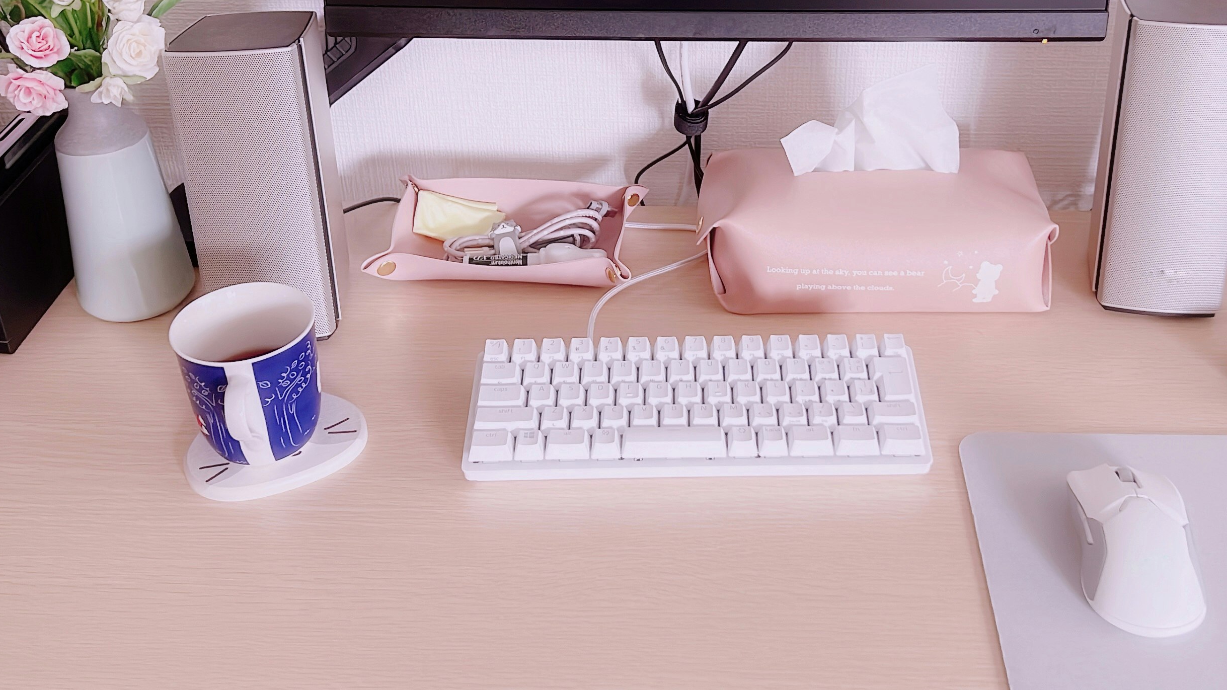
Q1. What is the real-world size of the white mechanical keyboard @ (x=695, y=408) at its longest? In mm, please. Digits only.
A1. 292

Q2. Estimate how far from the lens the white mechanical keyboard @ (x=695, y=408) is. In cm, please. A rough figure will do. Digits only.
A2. 91

